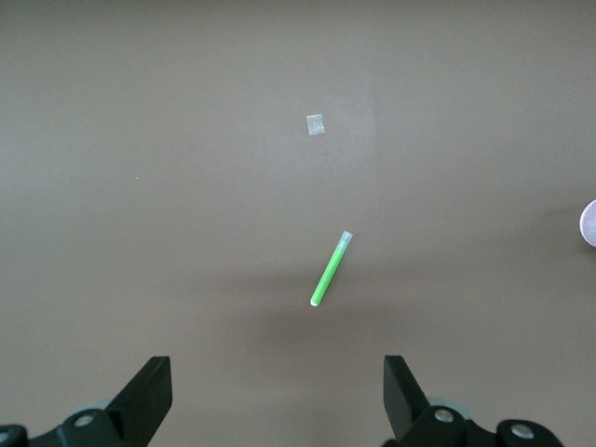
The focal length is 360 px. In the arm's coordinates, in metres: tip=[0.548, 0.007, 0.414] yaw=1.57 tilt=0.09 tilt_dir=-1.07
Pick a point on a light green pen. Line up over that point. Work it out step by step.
Light green pen: at (336, 258)
Where the gripper would land: (314, 232)
Gap right in the picture ≈ 0.035 m
Gap up in the picture ≈ -0.040 m
Picture right, in the arm's axes = (cos(yaw), sin(yaw)) = (cos(1.57), sin(1.57)) = (0.001, 1.000)
Picture up, in the arm's axes = (-sin(yaw), cos(yaw)) = (-1.000, 0.001)
Move = gap right × picture right + gap up × picture up = 0.035 × (0.001, 1.000) + (-0.040) × (-1.000, 0.001) = (0.040, 0.035) m
Target = tip + move = (0.548, 0.007) + (0.040, 0.035) = (0.588, 0.042) m
Length of the move = √(0.040² + 0.035²) = 0.053 m
Lined up before the move (within 0.02 m)? 0.053 ≥ 0.02, so no
